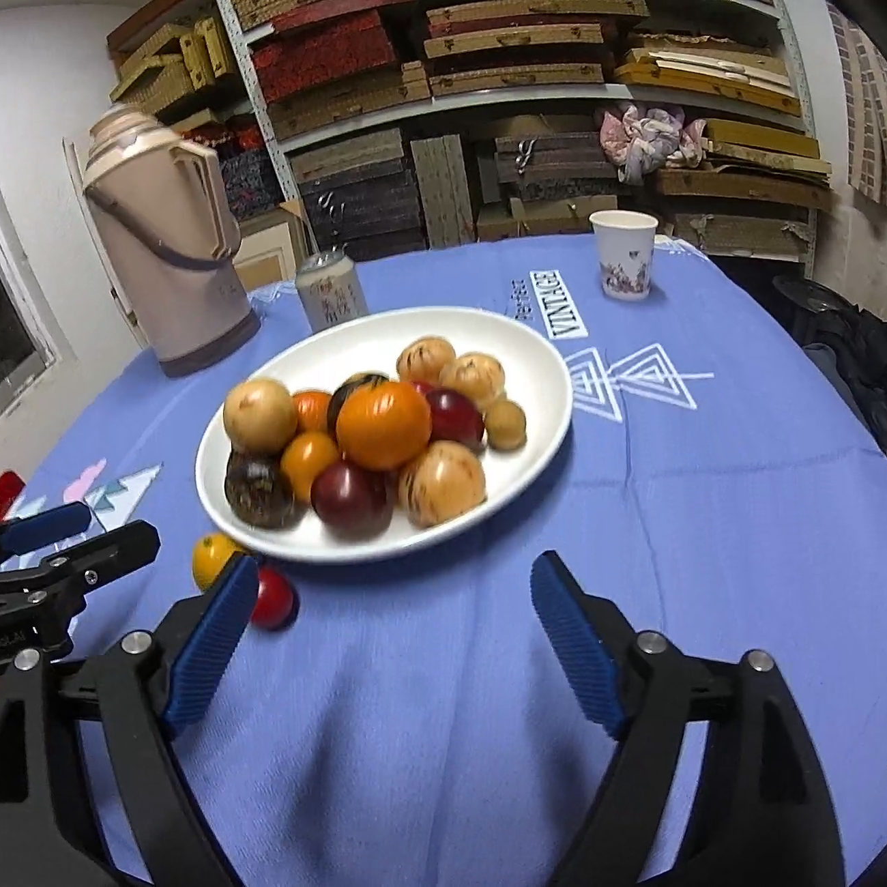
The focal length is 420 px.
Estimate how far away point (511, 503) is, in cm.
22.3
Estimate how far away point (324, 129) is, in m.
1.044
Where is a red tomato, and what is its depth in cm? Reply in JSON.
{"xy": [276, 598], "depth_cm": 19.2}
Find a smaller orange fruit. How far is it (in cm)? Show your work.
Pixel: (310, 451)
Edges: (290, 484), (326, 433)
Span in pixels = sqrt((326 - 290)**2 + (484 - 433)**2) = 62 px
Actual span ~ 3.6 cm
Depth = focal length * actual span / span in pixels = 420 * 3.6 / 62 = 24.4 cm
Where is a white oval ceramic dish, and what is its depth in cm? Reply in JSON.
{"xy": [371, 343], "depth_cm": 36.8}
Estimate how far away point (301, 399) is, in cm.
26.3
